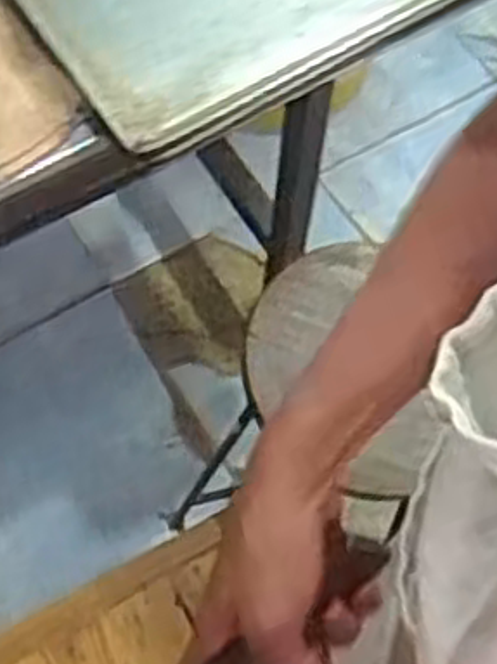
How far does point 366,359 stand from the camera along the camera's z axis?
57.5 centimetres

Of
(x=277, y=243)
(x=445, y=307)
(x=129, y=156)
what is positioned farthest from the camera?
(x=277, y=243)

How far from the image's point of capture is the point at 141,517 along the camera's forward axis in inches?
66.58

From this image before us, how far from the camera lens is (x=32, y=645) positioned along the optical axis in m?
1.441

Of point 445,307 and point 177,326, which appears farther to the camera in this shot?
point 177,326

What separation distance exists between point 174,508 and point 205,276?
40.3 cm

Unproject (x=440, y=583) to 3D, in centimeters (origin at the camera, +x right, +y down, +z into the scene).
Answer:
(6.6, 8.6, 40.8)

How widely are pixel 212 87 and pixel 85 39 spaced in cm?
13.7

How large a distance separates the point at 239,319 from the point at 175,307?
0.107 meters

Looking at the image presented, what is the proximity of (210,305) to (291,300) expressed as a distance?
2.069ft

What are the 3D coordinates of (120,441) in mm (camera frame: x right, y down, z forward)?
(-196, 165, 1729)

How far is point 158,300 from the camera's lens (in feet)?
6.085

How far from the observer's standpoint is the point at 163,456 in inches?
67.90

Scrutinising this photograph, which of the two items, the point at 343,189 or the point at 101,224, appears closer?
the point at 101,224

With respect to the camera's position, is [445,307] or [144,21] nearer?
[445,307]

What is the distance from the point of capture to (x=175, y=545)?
151.4cm

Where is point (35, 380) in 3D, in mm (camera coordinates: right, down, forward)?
(-335, 76, 1768)

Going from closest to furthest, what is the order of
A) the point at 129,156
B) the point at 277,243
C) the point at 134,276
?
1. the point at 129,156
2. the point at 277,243
3. the point at 134,276

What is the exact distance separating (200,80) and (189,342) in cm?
84.4

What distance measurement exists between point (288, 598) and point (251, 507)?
49 mm

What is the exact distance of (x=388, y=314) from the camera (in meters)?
0.571

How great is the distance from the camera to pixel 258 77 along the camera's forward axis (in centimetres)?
103.3

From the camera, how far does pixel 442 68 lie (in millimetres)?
2047
